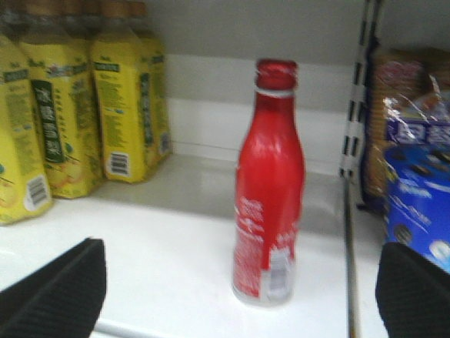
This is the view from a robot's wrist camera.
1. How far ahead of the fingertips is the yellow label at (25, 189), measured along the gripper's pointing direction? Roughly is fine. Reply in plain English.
Depth-wise, along the approach, the yellow label at (25, 189) lies in front of the fingers by 26cm.
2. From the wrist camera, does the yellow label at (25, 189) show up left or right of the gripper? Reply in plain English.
Horizontally, the yellow label at (25, 189) is offset from the gripper to the left.
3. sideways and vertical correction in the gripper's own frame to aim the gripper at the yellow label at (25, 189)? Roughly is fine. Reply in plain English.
To line the gripper up with the yellow label at (25, 189) in its own frame, it should move 22cm to the left and 8cm down.
